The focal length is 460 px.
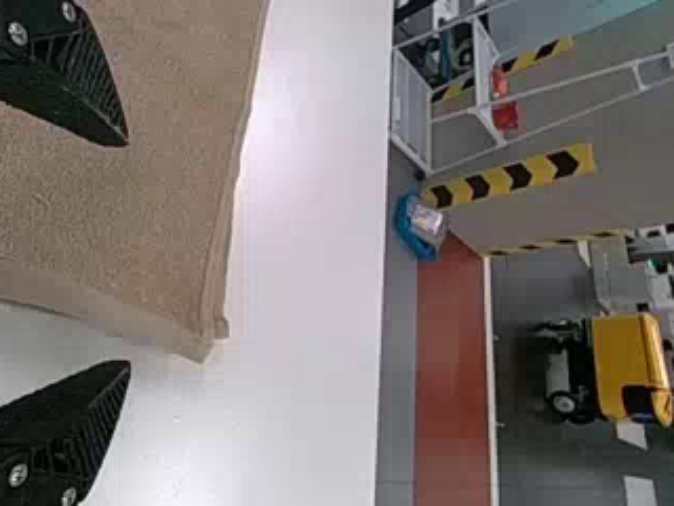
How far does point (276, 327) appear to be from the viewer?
1.175 ft

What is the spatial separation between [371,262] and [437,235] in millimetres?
1783

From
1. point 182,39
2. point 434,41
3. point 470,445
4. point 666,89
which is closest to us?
point 182,39

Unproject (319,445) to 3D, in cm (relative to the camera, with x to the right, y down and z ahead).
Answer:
(-1.5, 15.6, 37.0)

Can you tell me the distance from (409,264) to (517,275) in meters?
1.700

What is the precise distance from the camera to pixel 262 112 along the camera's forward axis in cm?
39.4

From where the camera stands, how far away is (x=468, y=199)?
2.307m

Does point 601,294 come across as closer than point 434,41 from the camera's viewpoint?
No

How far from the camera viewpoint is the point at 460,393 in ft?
8.050

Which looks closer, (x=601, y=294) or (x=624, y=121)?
(x=624, y=121)

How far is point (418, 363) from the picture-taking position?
2.148 m

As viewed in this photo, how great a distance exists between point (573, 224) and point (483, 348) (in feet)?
2.861

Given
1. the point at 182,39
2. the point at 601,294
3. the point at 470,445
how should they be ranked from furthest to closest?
1. the point at 601,294
2. the point at 470,445
3. the point at 182,39

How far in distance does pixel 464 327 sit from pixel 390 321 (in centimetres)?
78.4

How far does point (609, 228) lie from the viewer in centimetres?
247.4

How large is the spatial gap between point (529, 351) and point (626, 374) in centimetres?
63.0

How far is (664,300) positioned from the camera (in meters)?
7.435

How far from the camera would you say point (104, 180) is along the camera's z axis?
10.45 inches

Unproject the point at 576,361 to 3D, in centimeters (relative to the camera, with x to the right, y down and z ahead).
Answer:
(183.8, 83.7, 364.5)

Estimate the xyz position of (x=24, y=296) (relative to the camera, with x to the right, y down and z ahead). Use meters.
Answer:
(-0.156, 0.022, 0.217)

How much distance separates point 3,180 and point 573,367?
4043mm

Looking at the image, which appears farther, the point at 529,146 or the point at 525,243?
the point at 525,243

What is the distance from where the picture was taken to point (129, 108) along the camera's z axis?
0.945 feet
